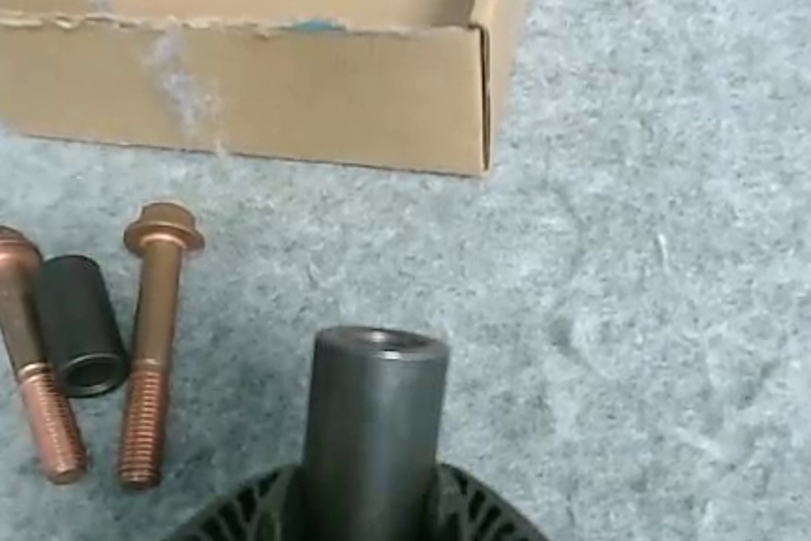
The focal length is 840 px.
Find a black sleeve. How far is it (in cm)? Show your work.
Location: (370, 431)
Edge pixels: (303, 460), (431, 474)
Span in the image = √((431 − 303)² + (474 − 460)²) = 129 px
Real span ≈ 1.9 cm
Distance = focal length × real span / span in the image = 840 × 1.9 / 129 = 12.4 cm
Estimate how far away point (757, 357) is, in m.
0.201
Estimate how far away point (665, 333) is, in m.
0.207
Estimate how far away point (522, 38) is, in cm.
26.5
